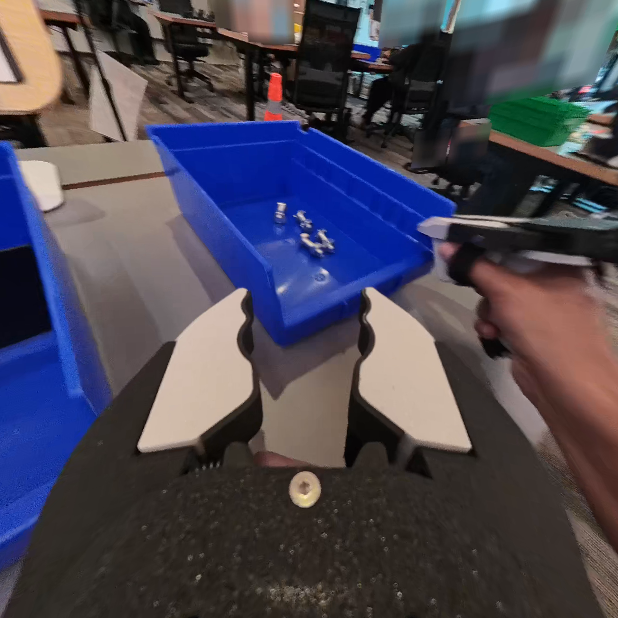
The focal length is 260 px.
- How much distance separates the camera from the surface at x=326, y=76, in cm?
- 222.5 cm or so.
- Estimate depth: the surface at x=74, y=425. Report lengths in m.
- Maybe 0.177 m.
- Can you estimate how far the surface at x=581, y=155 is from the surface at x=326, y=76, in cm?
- Best guess: 205.0 cm.
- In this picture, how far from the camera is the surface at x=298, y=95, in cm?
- 227.6 cm, roughly.
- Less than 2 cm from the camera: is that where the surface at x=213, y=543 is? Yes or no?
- No
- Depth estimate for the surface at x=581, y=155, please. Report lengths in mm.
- Somewhere near 1039 mm.
